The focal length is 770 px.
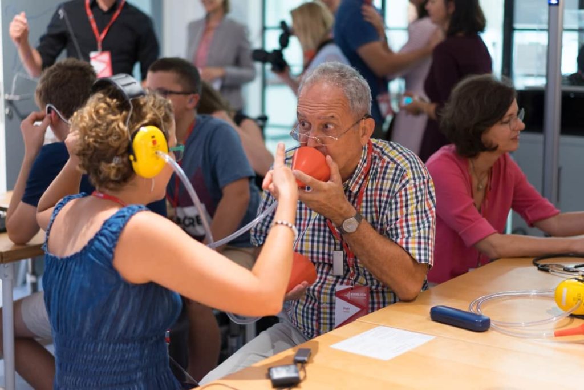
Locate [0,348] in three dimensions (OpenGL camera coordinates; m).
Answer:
(-1.11, -0.58, -2.94)

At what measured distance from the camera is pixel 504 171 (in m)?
2.82

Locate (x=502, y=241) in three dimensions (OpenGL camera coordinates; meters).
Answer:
(0.69, -0.15, -2.52)

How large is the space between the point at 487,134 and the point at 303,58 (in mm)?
2043

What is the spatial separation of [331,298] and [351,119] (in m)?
0.52

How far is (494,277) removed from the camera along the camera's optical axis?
2.26 m

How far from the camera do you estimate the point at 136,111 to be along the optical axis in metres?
1.68

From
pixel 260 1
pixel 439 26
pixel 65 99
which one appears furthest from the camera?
pixel 260 1

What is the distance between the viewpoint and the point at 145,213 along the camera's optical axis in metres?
1.59

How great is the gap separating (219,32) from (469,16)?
196 cm

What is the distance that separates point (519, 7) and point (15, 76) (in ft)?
9.91

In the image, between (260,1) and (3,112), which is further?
(260,1)

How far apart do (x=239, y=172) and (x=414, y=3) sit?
183 centimetres

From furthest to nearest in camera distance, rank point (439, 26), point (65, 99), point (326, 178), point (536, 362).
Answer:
1. point (439, 26)
2. point (65, 99)
3. point (326, 178)
4. point (536, 362)

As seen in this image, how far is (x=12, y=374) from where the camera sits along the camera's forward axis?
2635 mm

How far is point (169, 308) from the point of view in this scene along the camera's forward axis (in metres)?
1.72

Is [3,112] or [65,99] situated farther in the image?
[3,112]

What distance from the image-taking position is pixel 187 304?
10.2ft

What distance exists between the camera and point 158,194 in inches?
70.1

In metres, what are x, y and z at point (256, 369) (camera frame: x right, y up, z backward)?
(-0.07, -0.35, -1.57)

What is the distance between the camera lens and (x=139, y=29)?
181 inches

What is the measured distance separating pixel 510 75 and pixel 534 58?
7.3 inches
